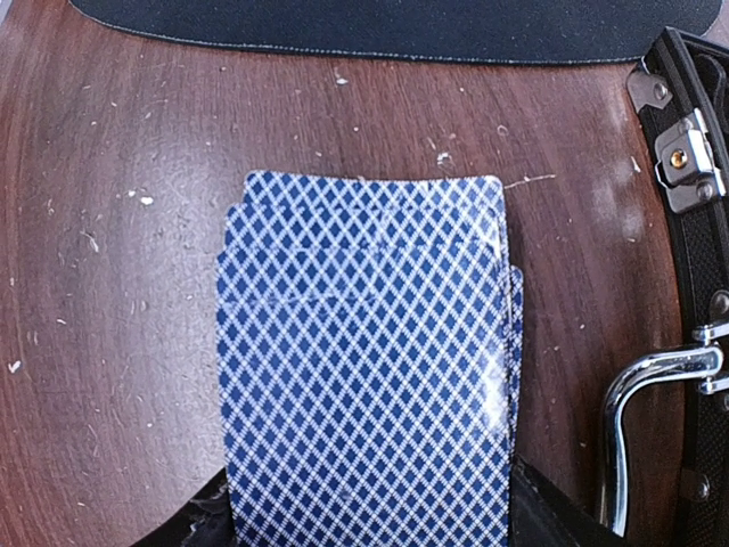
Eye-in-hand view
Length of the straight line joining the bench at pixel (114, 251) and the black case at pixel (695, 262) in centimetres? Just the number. 18.2
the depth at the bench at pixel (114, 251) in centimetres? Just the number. 10.4
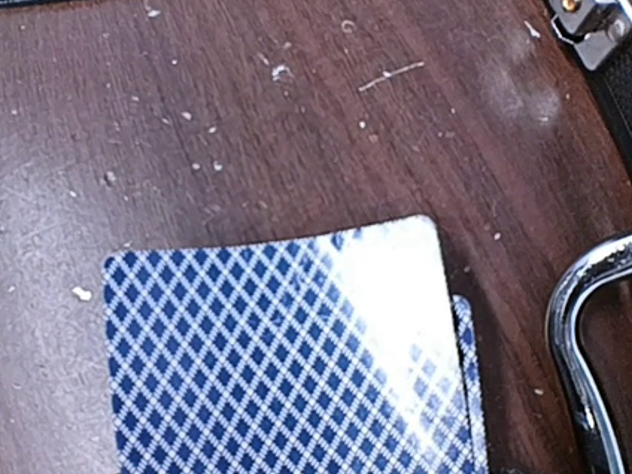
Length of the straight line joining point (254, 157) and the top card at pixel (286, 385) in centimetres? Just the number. 5.5
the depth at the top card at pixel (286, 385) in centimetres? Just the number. 7.7
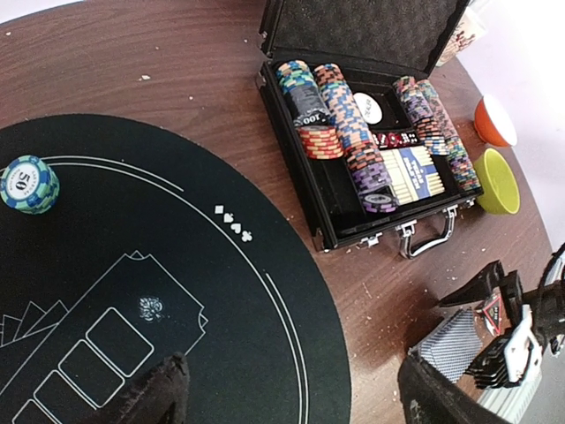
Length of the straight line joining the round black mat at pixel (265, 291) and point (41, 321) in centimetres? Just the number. 18.4
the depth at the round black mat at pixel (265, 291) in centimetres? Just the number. 24.0
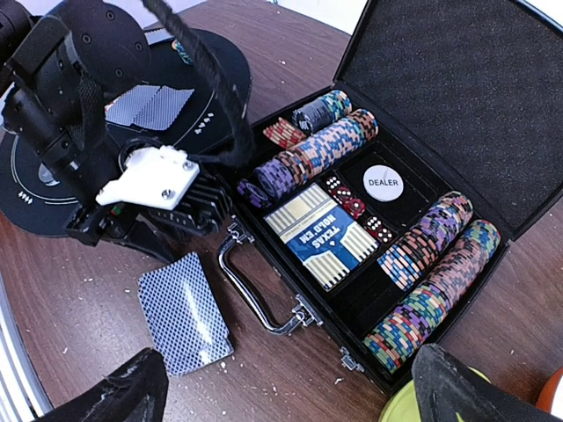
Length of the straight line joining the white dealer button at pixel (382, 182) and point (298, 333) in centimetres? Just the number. 18.3
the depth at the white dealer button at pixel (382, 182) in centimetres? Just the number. 32.0
